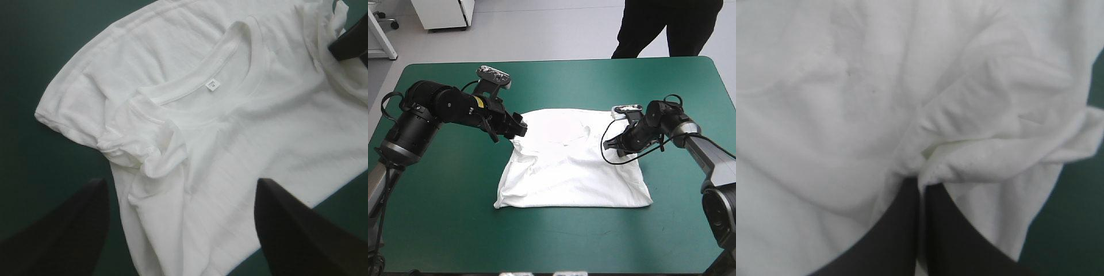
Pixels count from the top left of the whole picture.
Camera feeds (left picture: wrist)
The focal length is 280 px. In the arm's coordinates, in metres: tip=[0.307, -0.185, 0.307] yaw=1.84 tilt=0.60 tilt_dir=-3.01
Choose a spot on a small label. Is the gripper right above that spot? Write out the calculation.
Small label: pixel (212, 84)
Spot straight below the gripper: (168, 193)
Error right in the picture: about 0.062 m
Error up in the picture: about 0.133 m
Picture right, in the arm's axes = (cos(yaw), sin(yaw)) = (cos(1.84), sin(1.84)) = (-0.266, 0.964)
Picture up, in the arm's axes = (-sin(yaw), cos(yaw)) = (-0.964, -0.266)
Move = error right * picture right + error up * picture up = 0.062 * (-0.266, 0.964) + 0.133 * (-0.964, -0.266) = (-0.145, 0.024) m
Goal = tip + move = (0.307, -0.185) + (-0.145, 0.024) = (0.162, -0.161) m
Length of the move = sqrt((-0.145)^2 + 0.024^2) = 0.147 m
Lined up (within 0.02 m)? 0.147 >= 0.02, so no
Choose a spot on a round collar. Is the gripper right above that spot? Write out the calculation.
Round collar: pixel (241, 41)
Spot straight below the gripper: (168, 193)
Error right in the picture: about 0.102 m
Error up in the picture: about 0.195 m
Picture right, in the arm's axes = (cos(yaw), sin(yaw)) = (cos(1.84), sin(1.84)) = (-0.266, 0.964)
Picture up, in the arm's axes = (-sin(yaw), cos(yaw)) = (-0.964, -0.266)
Move = error right * picture right + error up * picture up = 0.102 * (-0.266, 0.964) + 0.195 * (-0.964, -0.266) = (-0.215, 0.046) m
Goal = tip + move = (0.307, -0.185) + (-0.215, 0.046) = (0.092, -0.139) m
Length of the move = sqrt((-0.215)^2 + 0.046^2) = 0.220 m
Lined up (within 0.02 m)? 0.220 >= 0.02, so no
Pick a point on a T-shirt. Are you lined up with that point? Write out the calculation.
T-shirt: pixel (277, 126)
Spot straight below the gripper: (168, 193)
Error right in the picture: about 0.142 m
Error up in the picture: about 0.079 m
Picture right, in the arm's axes = (cos(yaw), sin(yaw)) = (cos(1.84), sin(1.84)) = (-0.266, 0.964)
Picture up, in the arm's axes = (-sin(yaw), cos(yaw)) = (-0.964, -0.266)
Move = error right * picture right + error up * picture up = 0.142 * (-0.266, 0.964) + 0.079 * (-0.964, -0.266) = (-0.114, 0.116) m
Goal = tip + move = (0.307, -0.185) + (-0.114, 0.116) = (0.193, -0.069) m
Length of the move = sqrt((-0.114)^2 + 0.116^2) = 0.163 m
Lined up (within 0.02 m)? 0.163 >= 0.02, so no
